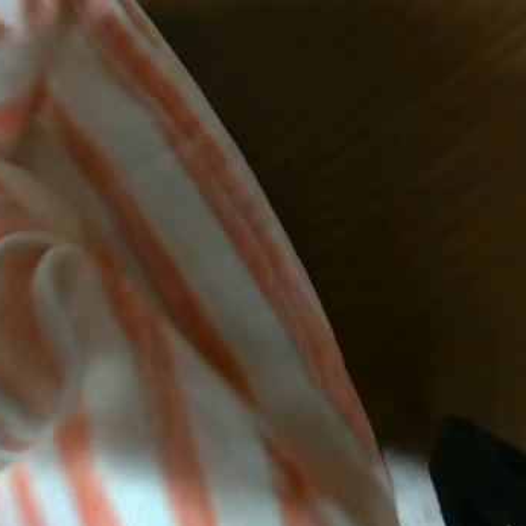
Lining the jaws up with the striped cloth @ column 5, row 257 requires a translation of 4.3 cm left and 2.8 cm up.
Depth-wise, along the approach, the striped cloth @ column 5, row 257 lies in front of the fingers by 3.0 cm.
